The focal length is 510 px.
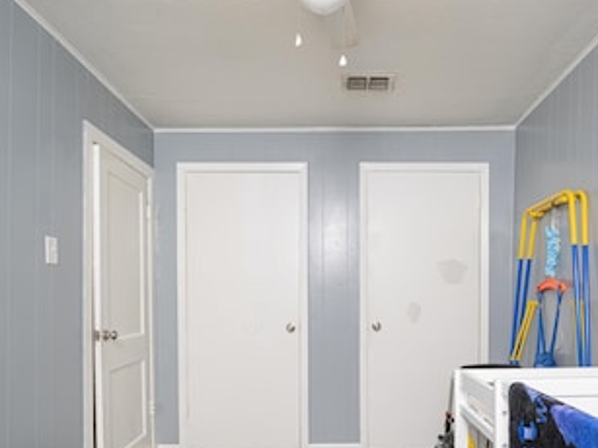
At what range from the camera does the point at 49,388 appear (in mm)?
2437

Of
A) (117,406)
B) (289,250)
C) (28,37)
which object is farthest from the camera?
(289,250)

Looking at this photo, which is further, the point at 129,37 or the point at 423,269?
the point at 423,269

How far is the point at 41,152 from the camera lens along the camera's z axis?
2508mm

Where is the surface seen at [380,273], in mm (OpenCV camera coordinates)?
(582, 347, 3418)

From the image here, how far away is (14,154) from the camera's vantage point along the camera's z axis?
2.33 metres

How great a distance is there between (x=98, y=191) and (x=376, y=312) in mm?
1767

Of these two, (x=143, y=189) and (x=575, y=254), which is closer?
(x=575, y=254)

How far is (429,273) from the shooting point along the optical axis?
3.37m

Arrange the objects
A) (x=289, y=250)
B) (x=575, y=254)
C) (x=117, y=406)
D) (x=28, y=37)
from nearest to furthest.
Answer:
(x=575, y=254) < (x=28, y=37) < (x=117, y=406) < (x=289, y=250)

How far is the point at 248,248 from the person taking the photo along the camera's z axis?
3.62 metres

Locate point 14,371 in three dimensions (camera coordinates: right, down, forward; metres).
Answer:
(-1.07, 0.60, 2.22)

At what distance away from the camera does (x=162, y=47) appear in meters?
2.66

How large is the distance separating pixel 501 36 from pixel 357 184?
4.89 ft

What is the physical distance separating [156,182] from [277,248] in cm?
93

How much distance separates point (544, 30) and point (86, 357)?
2.65 metres

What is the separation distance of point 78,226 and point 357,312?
168 centimetres

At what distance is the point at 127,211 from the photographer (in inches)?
131

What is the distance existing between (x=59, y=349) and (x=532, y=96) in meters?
2.77

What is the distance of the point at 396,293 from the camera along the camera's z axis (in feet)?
11.1

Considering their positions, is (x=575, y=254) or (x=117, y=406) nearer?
(x=575, y=254)

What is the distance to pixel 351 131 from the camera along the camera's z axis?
11.7 ft

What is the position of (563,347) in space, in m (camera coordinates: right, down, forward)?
(1.34, 0.62, 2.30)
